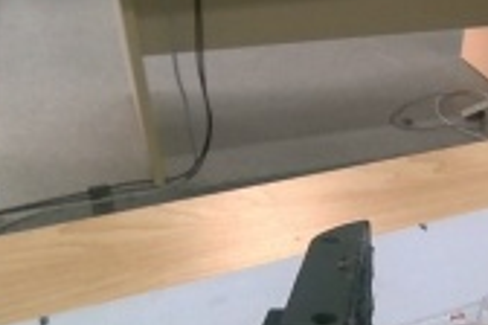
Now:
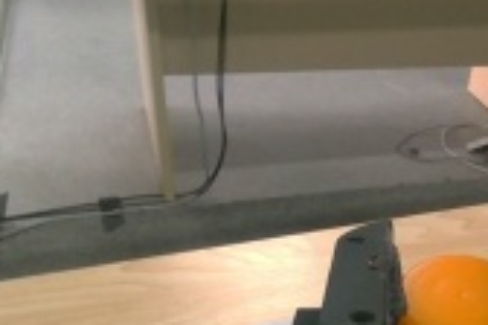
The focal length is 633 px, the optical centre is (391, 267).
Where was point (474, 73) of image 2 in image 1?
[467, 40]
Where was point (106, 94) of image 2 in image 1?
[91, 83]
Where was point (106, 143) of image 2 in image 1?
[93, 132]
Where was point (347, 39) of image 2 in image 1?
[328, 6]
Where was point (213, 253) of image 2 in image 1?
[161, 211]
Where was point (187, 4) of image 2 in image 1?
out of view
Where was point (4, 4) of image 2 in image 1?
out of view
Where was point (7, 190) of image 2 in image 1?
out of view
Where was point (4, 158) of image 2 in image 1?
out of view
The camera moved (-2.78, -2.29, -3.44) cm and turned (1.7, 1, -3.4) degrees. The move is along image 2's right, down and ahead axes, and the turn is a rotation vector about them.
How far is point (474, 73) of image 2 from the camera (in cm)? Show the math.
Same point in image 1: (467, 40)
Lens distortion: small
Corrected for the turn = (467, 40) rotated by (-1.7, -1, 3.4) degrees = (468, 66)
Parallax in y = 66 - 73 = -7 px, too small to triangulate
Depth: about 236.3 cm
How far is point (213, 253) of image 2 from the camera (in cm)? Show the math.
Same point in image 1: (161, 211)
Lens distortion: small
Corrected for the turn = (161, 211) rotated by (-1.7, -1, 3.4) degrees = (152, 216)
Parallax in x = 152 - 213 = -61 px
Pixels from centre = 152 - 391 = -239 px
Depth = (focal length * move right - pixels from centre * move ahead) / parallax = (633 * (-2.78) - (-239) * (-3.44)) / (-61) = (-1759.74 - 822.16) / (-61) = -2581.9 / (-61) = 42.3 cm
